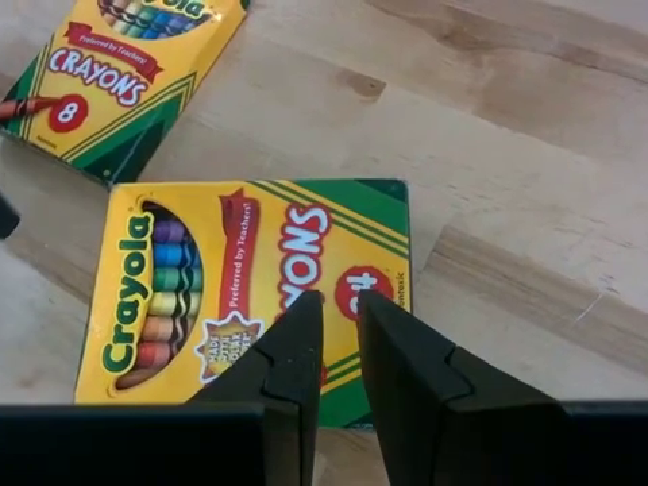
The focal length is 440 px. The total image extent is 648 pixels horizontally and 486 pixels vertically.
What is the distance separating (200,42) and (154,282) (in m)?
0.106

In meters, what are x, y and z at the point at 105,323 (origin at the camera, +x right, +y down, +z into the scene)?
(-0.067, 0.025, 0.132)

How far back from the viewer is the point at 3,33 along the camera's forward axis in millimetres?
207

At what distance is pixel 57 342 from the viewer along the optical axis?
0.523 feet

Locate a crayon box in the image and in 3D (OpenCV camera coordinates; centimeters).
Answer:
(240, 297), at (-2.5, 1.6, 13.0)

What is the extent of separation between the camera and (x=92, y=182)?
177 mm

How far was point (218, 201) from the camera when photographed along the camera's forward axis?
0.140 m

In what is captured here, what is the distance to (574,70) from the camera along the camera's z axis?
0.169 meters

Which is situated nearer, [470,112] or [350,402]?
[350,402]

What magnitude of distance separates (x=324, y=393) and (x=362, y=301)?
0.034m

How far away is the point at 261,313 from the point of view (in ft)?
0.421

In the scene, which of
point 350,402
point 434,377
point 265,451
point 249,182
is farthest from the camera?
point 249,182

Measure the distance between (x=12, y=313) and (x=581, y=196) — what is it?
21.5 centimetres

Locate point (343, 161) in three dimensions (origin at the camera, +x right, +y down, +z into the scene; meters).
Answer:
(0.007, -0.031, 0.168)

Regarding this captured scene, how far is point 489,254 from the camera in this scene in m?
0.152

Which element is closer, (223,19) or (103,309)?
(103,309)

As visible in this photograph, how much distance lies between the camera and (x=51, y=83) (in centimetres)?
18.2

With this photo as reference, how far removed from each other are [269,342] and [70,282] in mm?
127
